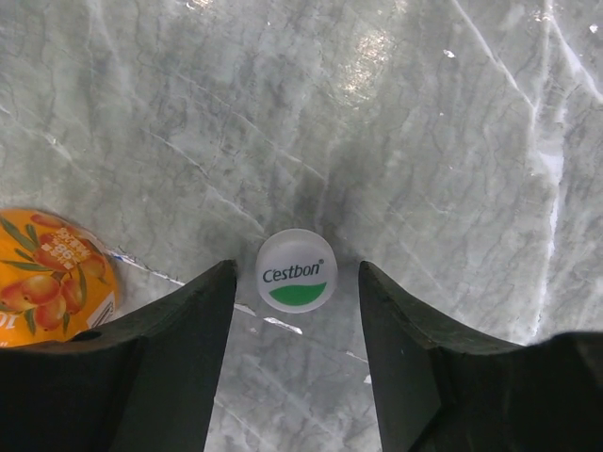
Question: Quick one: depth of the point at x=344, y=226? In centimetres, please. Digits only.
Answer: 14.8

Question: How much more remote from the camera is the point at x=581, y=73 than the point at x=155, y=328? In centimetres, please. Digits only.
Answer: 5.1

Question: How far off is the point at x=397, y=168 from whoever took this picture? In centimetres, please. Digits only.
Answer: 14.0

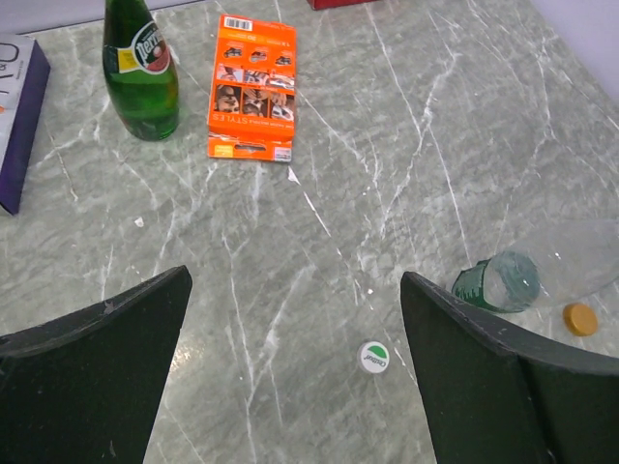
Question: Quick one: depth of the point at x=25, y=40? In centimetres, please. Digits only.
Answer: 39.0

Question: How much more remote from the camera is the point at x=441, y=79 than the point at x=146, y=207? In centimetres, please. Digits only.
Answer: 17.0

Question: How far off is the point at x=258, y=68 from whoever took this picture? In centimetres, please. Digits only.
Answer: 46.6

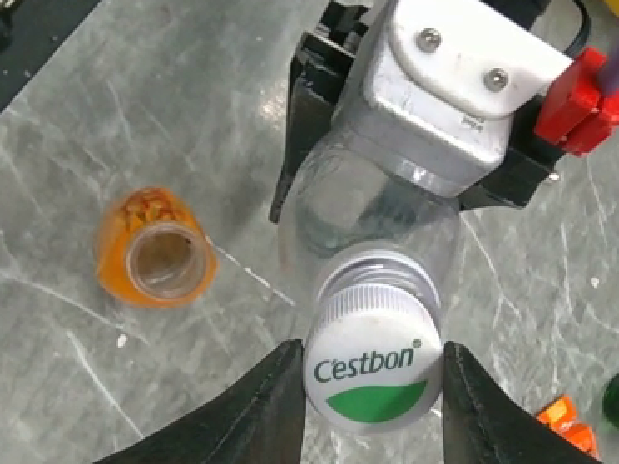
Question: Quick one: depth of the point at x=401, y=308? In centimetres, please. Digits only.
Answer: 13.8

Question: How much more remote from the camera is the point at x=298, y=4 than the point at x=132, y=215? In centimetres, please. Digits only.
Answer: 9.9

Question: How far off is the point at x=533, y=175 from whoever took this picture? In centimetres, please. Digits only.
Answer: 17.3

